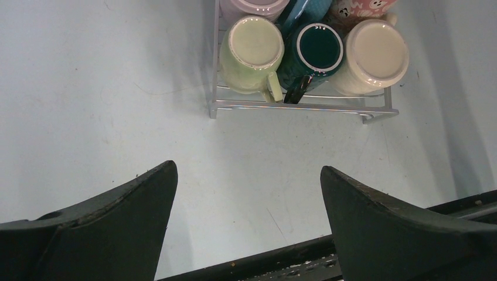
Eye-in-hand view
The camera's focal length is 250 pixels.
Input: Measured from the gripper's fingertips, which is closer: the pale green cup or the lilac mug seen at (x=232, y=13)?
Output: pale green cup
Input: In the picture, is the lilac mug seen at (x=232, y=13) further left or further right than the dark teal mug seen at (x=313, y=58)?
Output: left
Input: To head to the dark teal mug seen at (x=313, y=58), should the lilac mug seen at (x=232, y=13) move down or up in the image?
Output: down
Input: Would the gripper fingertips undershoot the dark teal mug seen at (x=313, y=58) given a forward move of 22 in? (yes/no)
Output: no
